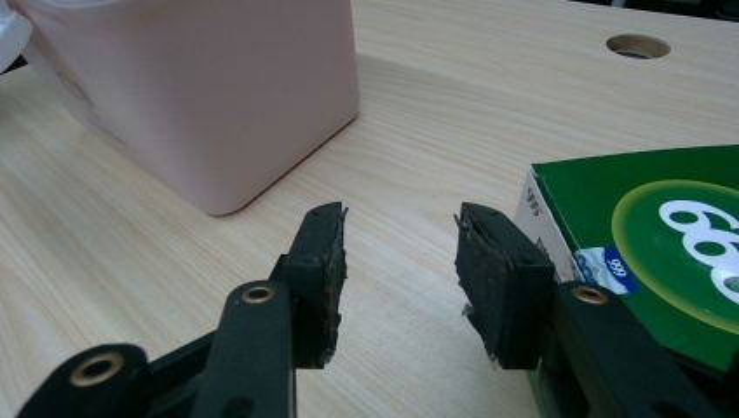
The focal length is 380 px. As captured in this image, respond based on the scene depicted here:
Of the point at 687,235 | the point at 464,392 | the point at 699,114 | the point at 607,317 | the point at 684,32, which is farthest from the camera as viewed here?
the point at 684,32

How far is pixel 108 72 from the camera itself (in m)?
0.164

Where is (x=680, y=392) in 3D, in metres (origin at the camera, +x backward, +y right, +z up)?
(-0.048, 0.040, -0.023)

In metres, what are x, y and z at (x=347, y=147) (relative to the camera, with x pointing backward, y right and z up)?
(-0.272, -0.015, 0.044)

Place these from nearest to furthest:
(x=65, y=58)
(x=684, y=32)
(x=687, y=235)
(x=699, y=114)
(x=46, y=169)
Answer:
1. (x=687, y=235)
2. (x=65, y=58)
3. (x=699, y=114)
4. (x=46, y=169)
5. (x=684, y=32)

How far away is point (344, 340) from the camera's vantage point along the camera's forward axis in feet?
0.574

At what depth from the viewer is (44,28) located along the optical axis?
0.168 metres

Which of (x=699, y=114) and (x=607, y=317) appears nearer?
(x=607, y=317)

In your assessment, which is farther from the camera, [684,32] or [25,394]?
[684,32]

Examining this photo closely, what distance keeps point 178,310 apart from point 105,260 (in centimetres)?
6.6

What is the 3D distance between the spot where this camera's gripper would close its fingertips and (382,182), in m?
0.134

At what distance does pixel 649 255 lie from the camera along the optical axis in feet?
0.342

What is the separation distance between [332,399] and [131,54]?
0.166m

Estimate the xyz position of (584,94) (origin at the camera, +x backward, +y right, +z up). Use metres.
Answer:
(-0.291, 0.167, 0.088)

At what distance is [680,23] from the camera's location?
14.08 inches

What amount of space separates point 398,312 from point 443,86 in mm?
209

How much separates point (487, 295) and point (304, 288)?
0.040m

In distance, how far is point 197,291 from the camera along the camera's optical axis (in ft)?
0.655

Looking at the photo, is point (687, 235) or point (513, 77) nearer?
point (687, 235)

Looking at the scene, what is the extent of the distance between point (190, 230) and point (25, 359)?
0.314 feet

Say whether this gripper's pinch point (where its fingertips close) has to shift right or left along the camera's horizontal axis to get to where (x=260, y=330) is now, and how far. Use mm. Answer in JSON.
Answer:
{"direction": "left", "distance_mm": 26}

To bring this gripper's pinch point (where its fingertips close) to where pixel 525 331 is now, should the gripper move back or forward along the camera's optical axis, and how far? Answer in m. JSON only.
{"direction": "back", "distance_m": 0.037}

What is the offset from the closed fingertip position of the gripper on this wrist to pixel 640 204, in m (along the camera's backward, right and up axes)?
(-0.004, 0.075, 0.008)

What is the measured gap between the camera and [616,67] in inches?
12.39

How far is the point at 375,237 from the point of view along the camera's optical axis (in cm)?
21.4

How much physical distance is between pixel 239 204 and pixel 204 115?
0.062 m

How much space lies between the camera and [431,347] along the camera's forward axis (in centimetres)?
16.9
